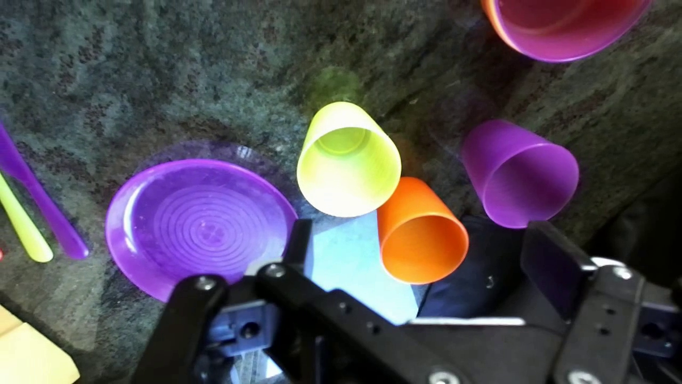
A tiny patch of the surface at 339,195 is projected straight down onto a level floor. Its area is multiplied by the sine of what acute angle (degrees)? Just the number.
4
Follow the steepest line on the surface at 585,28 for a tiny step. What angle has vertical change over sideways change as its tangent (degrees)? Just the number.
77
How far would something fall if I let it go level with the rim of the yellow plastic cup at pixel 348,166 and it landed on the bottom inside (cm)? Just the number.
8
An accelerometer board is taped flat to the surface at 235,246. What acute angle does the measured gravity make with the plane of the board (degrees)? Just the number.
90
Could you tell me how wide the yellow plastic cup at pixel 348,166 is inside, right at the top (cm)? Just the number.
7
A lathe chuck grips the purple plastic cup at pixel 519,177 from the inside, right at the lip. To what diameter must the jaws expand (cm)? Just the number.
7
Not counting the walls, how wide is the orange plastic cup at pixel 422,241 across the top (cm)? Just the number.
7
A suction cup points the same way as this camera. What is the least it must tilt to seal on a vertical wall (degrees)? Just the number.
59
